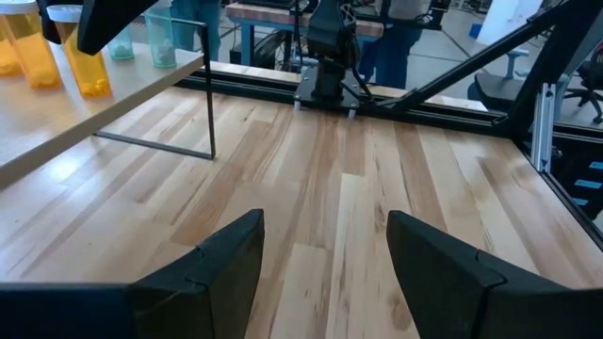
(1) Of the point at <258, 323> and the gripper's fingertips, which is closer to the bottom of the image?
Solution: The point at <258, 323> is nearer the bottom of the image than the gripper's fingertips.
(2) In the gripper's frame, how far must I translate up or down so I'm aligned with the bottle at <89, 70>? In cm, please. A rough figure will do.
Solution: Move the gripper 5 cm up.
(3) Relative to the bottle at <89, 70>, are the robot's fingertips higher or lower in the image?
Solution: In the image, the robot's fingertips appear lower than the bottle at <89, 70>.
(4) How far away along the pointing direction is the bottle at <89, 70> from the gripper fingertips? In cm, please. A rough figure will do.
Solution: 15 cm along the approach axis.
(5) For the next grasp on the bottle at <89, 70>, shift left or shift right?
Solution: Going by the photo, left.
